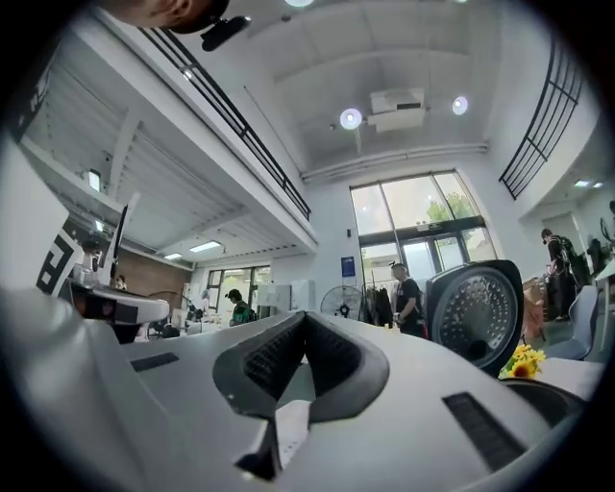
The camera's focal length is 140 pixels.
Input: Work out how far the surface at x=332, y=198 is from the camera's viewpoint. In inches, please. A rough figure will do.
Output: 157
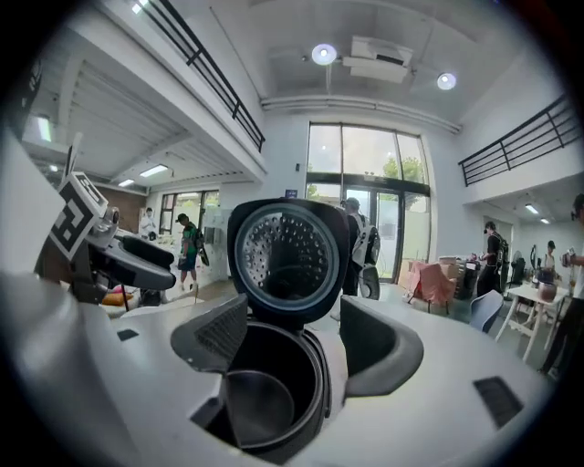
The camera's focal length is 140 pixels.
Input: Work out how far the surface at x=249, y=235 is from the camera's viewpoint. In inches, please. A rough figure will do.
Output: 12
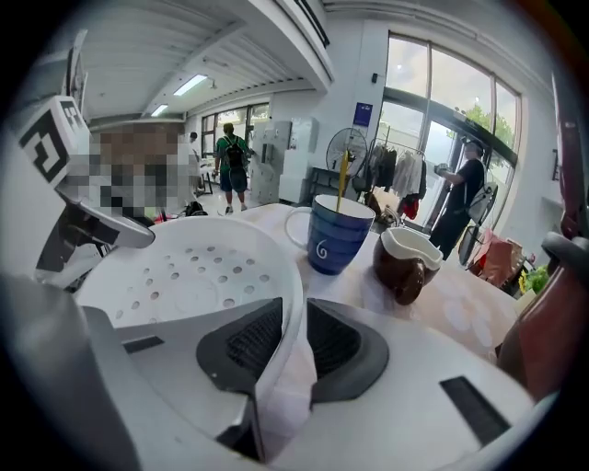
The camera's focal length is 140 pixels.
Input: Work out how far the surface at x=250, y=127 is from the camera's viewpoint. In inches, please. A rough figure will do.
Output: 125
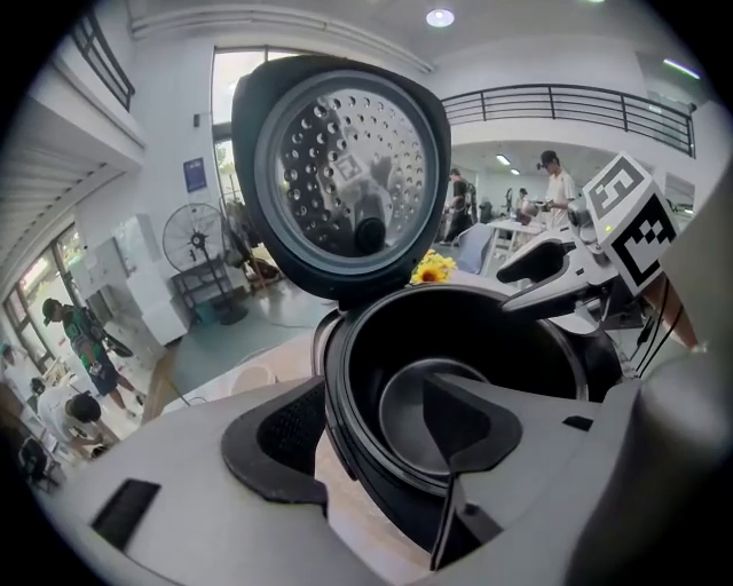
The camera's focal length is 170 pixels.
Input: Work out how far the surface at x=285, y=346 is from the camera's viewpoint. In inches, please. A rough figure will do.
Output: 17
